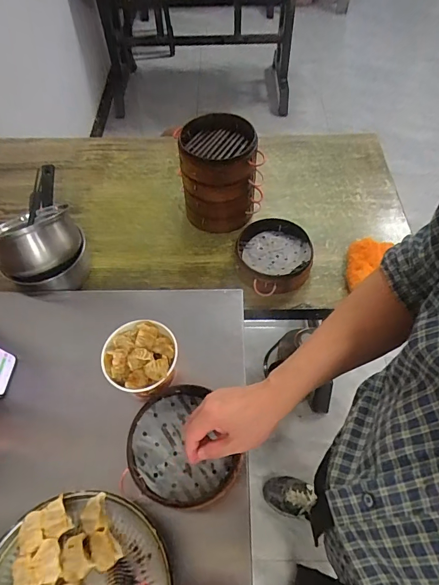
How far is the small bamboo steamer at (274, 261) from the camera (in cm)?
87.5
